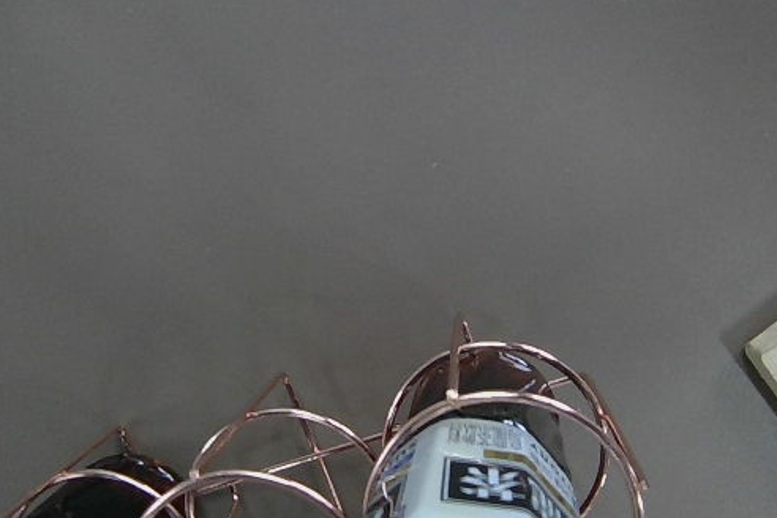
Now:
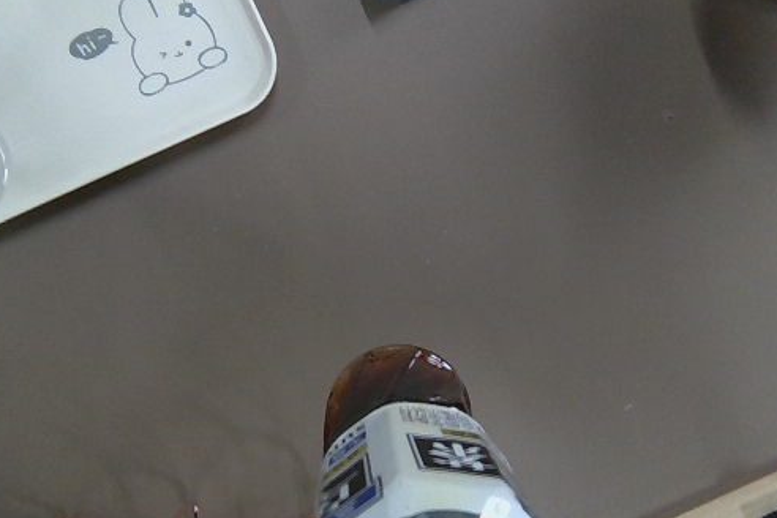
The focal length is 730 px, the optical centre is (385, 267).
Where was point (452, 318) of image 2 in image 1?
[529, 10]
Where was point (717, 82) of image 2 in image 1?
out of view
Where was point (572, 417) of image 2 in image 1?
[740, 103]
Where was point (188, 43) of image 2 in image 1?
out of view
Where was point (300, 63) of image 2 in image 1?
out of view
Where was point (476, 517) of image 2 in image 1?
moved
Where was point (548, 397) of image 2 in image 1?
[699, 83]
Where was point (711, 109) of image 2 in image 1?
out of view
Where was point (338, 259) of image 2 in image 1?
out of view
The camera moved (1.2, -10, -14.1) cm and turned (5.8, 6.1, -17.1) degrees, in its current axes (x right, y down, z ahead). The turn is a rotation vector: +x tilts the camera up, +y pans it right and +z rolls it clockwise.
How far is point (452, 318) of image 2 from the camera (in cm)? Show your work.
Match in image 1: (529, 10)
Lens distortion: small
Corrected for the turn = (529, 10) rotated by (-5.8, -6.1, 17.1) degrees = (503, 133)
Disparity in y = 133 - 318 = -185 px
Pixels from centre = 133 - 267 = -134 px
Depth = (focal length × move down - pixels from centre × move ahead) / disparity = (730 × (-10) - (-134) × (-14.1)) / (-185) = (-7300 - 1889.4) / (-185) = -9189.4 / (-185) = 49.7 cm
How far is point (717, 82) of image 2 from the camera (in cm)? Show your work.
Match in image 1: out of view, so can't triangulate
Depth by eye ≈ 50.9 cm
